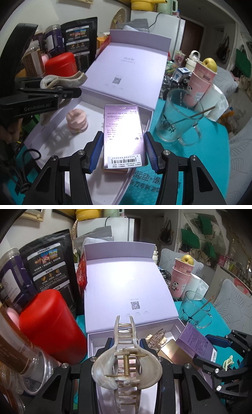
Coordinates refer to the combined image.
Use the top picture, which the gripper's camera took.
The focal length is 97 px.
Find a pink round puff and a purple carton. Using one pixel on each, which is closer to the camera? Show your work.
Pink round puff: pixel (77, 120), depth ≈ 19.6 cm
Purple carton: pixel (124, 135), depth ≈ 11.3 cm
Compare the depths: 11.3 < 19.6
Answer: purple carton
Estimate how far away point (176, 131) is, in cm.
17.1
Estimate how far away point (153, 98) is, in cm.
21.4
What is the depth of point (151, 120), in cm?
25.6
